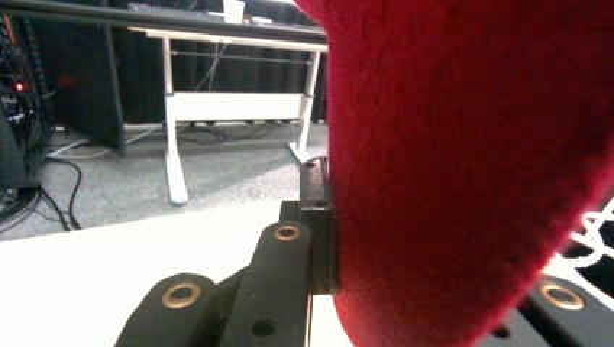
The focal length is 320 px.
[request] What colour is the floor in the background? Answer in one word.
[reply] Grey
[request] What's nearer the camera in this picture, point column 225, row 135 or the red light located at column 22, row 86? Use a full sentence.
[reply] The nearer to the camera, of point column 225, row 135 and the red light located at column 22, row 86, is the red light located at column 22, row 86.
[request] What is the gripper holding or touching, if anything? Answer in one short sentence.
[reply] It is touching a soft, fuzzy red item that looks like fabric.
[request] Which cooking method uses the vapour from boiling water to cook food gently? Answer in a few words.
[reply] Steaming
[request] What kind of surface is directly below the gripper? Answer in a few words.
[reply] A plain white surface
